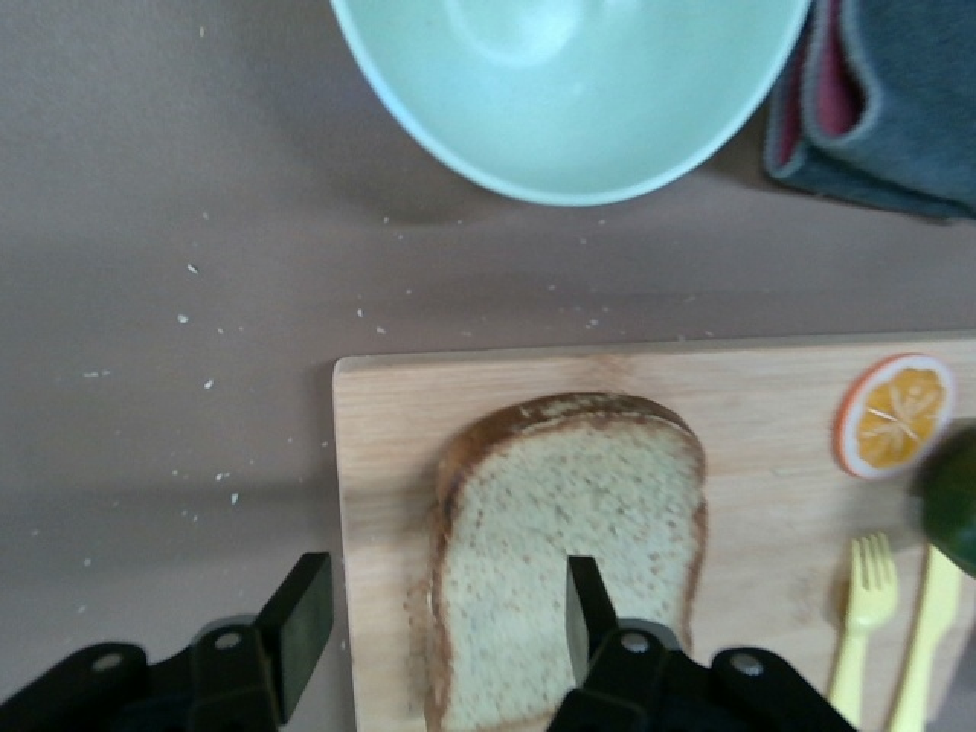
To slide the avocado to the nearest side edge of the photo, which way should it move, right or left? Right
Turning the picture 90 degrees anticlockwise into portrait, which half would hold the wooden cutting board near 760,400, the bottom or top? Top
